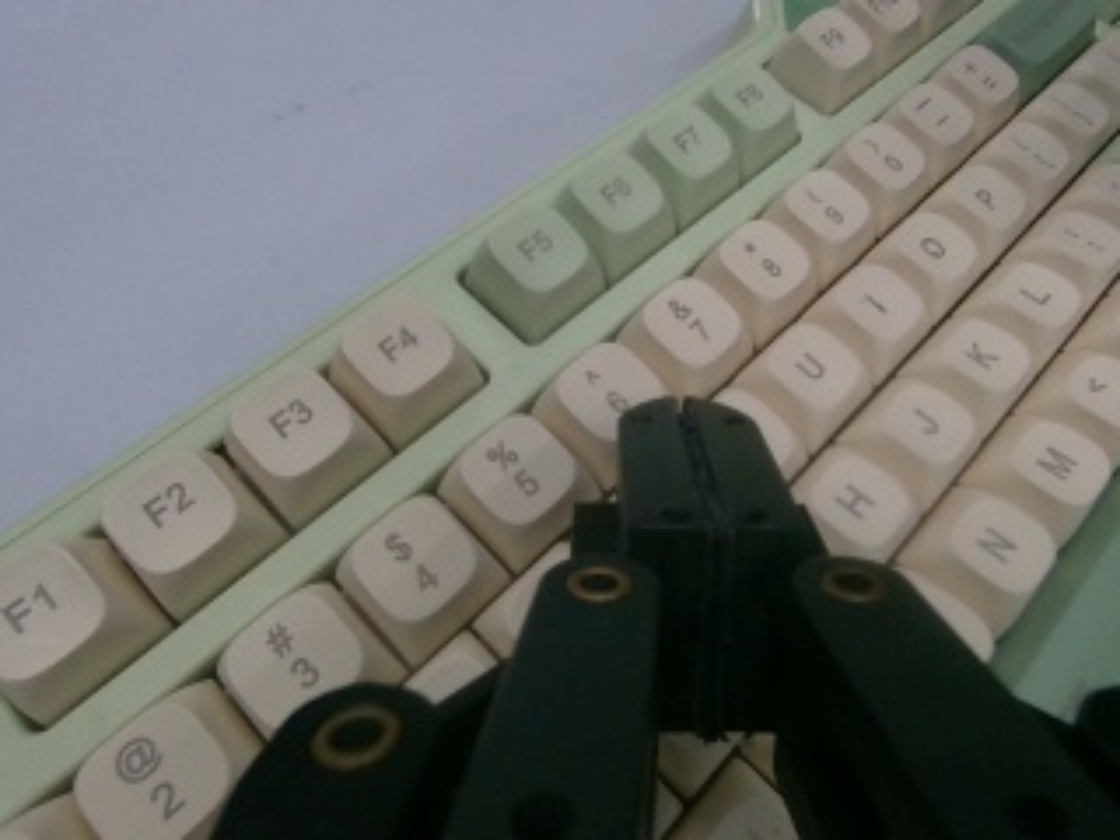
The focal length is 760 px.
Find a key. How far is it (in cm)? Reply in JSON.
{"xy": [61, 621], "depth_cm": 9.4}
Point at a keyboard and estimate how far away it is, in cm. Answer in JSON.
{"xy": [946, 236], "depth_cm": 14.1}
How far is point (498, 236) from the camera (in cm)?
12.5
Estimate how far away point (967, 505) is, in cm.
11.5
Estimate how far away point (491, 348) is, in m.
0.127
